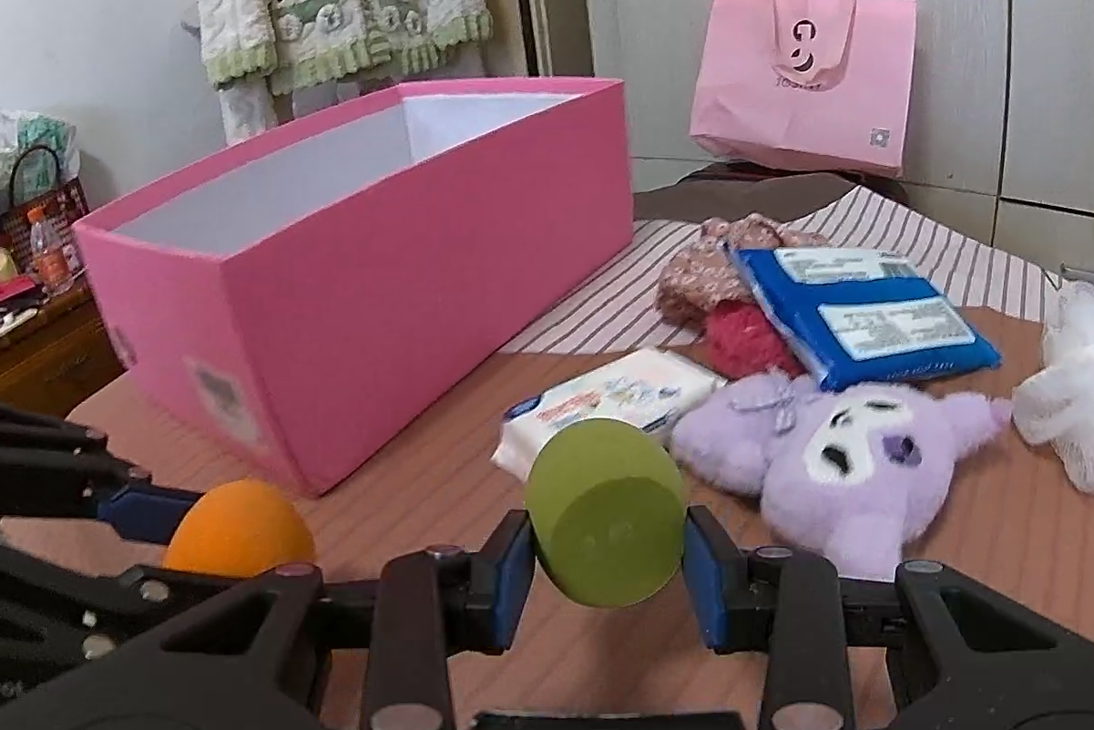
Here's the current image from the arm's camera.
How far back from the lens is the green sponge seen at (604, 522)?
13.0 cm
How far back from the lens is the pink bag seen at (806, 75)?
85.8 cm
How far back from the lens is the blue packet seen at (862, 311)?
28.0 cm
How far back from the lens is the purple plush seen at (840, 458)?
20.7 cm
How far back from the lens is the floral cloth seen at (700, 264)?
32.6 cm
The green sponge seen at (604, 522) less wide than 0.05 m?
yep
